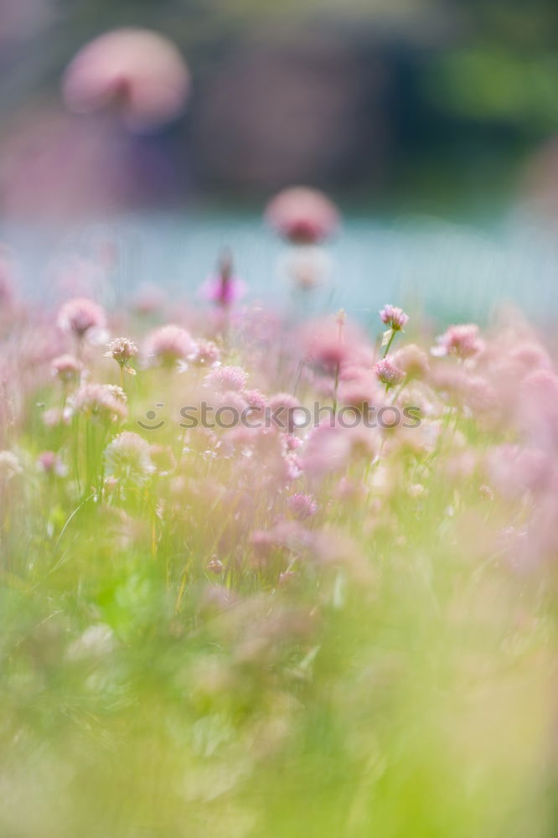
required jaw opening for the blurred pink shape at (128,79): 0.025 metres
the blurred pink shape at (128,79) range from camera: 0.263 metres
